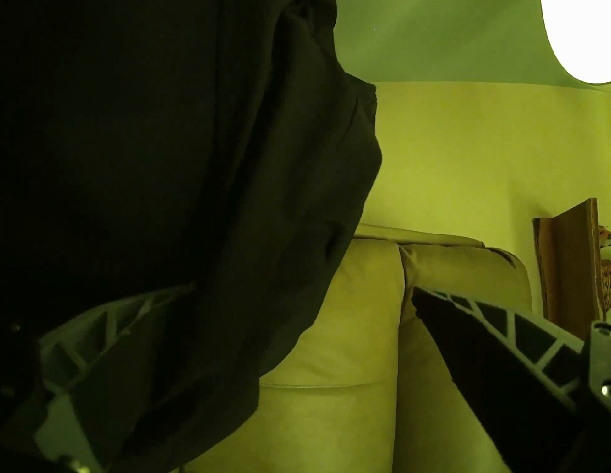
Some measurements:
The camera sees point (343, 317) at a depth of 51.0 centimeters.
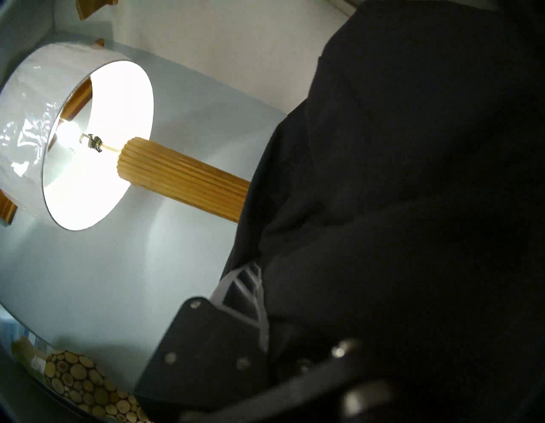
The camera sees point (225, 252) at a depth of 86.1 centimeters.
